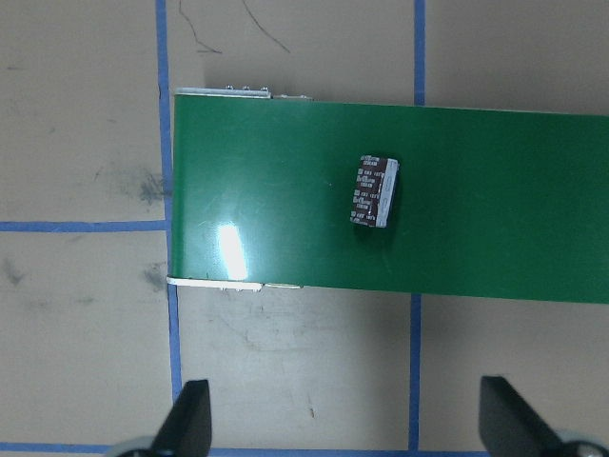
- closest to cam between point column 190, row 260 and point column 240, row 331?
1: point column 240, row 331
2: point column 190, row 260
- 2
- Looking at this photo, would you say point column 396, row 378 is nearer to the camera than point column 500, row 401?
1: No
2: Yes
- 1
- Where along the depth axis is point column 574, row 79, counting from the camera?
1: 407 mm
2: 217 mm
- 1
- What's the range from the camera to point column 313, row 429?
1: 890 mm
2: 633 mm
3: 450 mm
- 3
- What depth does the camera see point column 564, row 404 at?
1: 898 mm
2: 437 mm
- 2
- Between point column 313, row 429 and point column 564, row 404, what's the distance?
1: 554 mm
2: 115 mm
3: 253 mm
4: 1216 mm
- 3
